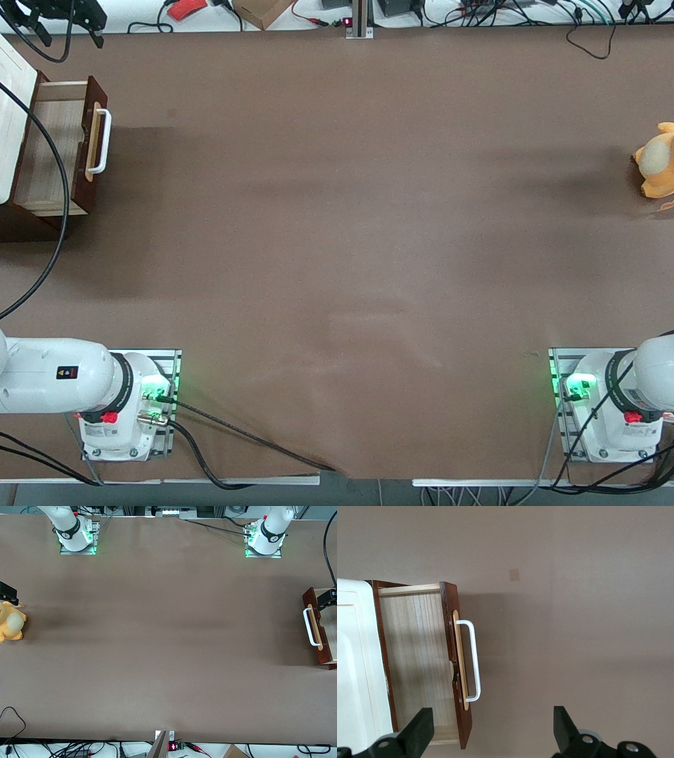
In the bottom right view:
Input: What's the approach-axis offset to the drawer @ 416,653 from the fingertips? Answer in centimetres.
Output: 26.4 cm.
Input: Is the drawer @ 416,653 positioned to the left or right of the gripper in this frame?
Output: Left.
